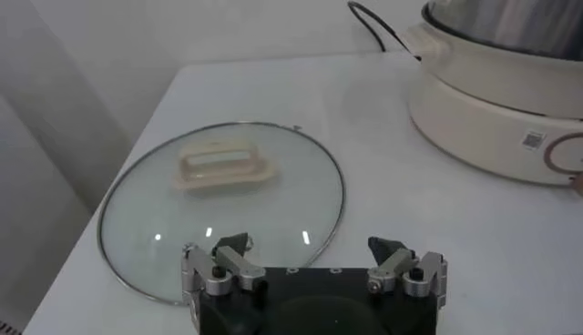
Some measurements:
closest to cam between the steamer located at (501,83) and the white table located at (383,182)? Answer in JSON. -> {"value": "steamer"}
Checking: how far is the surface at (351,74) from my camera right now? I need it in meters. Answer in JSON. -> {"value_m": 0.588}
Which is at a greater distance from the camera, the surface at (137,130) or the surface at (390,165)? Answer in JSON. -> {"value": "surface at (137,130)"}
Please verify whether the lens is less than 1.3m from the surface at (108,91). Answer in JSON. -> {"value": true}
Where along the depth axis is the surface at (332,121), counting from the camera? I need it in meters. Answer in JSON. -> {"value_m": 0.467}
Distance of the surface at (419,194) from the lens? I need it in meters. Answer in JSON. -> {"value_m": 0.346}
